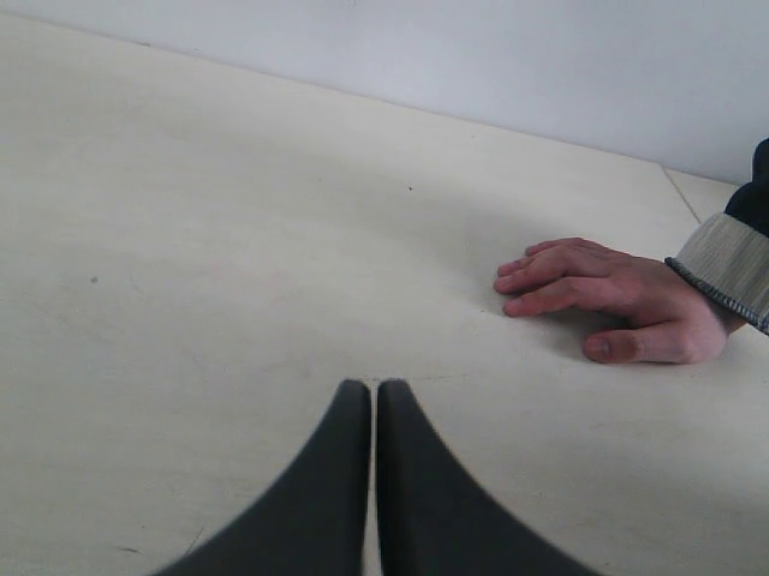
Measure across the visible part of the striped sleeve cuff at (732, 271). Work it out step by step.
True size ≈ 5.3 cm
Edge pixels: (715, 300), (757, 233)
Size in the image = √((757 - 715)² + (300 - 233)²) = 79 px
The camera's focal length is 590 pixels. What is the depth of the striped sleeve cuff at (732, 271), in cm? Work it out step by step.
Distance from the camera = focal length × true size / size in the image = 590 × 5.3 / 79 = 39.6 cm
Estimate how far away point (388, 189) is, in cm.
51.6
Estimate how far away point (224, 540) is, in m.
0.064
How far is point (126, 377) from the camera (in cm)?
30.6
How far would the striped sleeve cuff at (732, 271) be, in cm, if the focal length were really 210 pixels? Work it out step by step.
Distance from the camera = focal length × true size / size in the image = 210 × 5.3 / 79 = 14.1 cm
